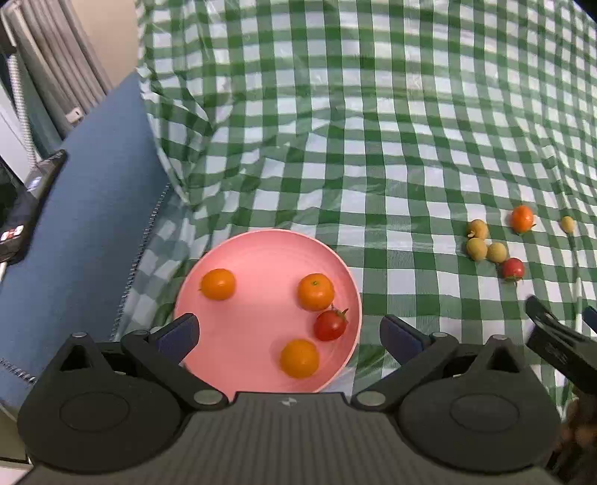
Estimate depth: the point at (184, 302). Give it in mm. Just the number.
291
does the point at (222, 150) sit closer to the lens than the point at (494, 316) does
No
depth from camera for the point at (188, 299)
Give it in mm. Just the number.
295
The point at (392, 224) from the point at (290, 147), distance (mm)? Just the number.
198
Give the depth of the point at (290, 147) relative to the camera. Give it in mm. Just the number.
418
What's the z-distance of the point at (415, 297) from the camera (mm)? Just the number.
285
